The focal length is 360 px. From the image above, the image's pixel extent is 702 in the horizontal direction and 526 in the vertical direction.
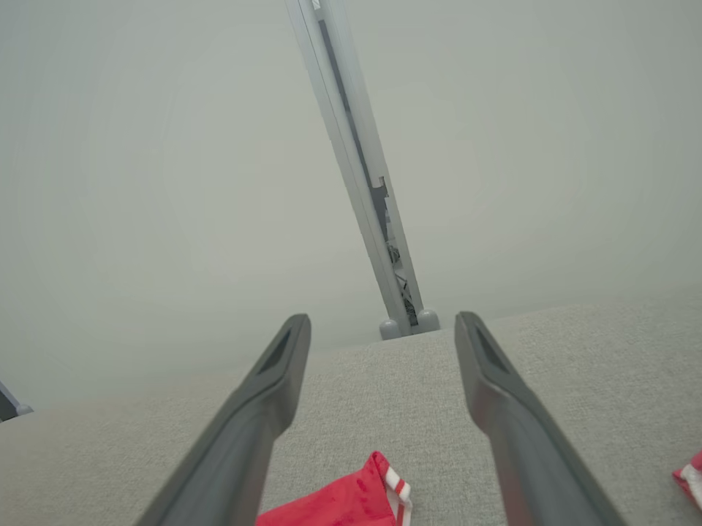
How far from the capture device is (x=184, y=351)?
2.588ft

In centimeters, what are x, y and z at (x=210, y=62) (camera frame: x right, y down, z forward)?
(-21.7, -31.2, 60.0)

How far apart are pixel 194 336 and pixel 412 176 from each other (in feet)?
1.81

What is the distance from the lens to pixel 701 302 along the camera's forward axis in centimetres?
29.1

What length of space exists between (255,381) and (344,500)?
0.15 metres

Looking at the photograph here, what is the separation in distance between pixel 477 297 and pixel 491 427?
0.61 metres

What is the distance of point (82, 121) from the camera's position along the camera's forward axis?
660 millimetres

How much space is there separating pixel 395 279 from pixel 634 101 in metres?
0.46

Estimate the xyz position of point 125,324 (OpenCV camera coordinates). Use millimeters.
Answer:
(-478, 131, 788)

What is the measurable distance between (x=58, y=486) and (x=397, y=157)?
1.913 ft

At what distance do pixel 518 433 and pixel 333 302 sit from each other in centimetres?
64.3

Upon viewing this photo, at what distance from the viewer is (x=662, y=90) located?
49.2 centimetres

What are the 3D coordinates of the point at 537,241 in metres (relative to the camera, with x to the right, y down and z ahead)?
(0.318, -0.037, 0.598)

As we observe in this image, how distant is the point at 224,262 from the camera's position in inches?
27.84

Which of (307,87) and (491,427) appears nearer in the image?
(491,427)

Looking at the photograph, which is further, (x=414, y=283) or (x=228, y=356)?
(x=228, y=356)

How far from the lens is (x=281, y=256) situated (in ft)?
2.25

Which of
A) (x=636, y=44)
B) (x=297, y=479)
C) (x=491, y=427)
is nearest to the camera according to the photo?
(x=491, y=427)

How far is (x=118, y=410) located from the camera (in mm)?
445

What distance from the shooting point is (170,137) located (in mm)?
648

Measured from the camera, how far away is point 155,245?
71.7 cm

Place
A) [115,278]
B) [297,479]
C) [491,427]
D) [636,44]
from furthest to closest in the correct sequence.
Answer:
[115,278] → [636,44] → [297,479] → [491,427]
